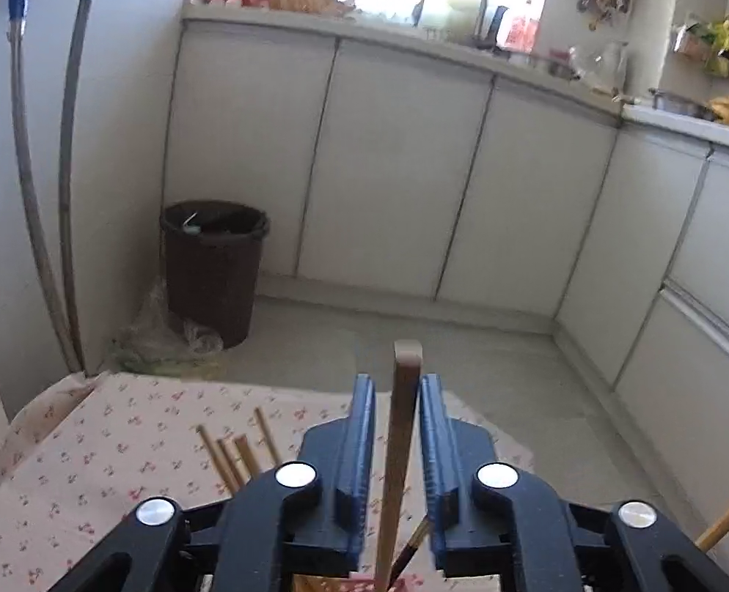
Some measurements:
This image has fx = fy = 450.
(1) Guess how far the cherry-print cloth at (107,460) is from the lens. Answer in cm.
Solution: Close to 39.5cm.
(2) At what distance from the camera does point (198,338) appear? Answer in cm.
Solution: I'd estimate 93.4cm.
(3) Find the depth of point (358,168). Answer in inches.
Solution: Approximately 43.6in.
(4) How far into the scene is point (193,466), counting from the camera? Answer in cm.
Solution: It's roughly 41.7cm from the lens.
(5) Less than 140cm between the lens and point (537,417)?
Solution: Yes.
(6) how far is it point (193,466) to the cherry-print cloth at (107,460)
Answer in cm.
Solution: Approximately 9.6cm.
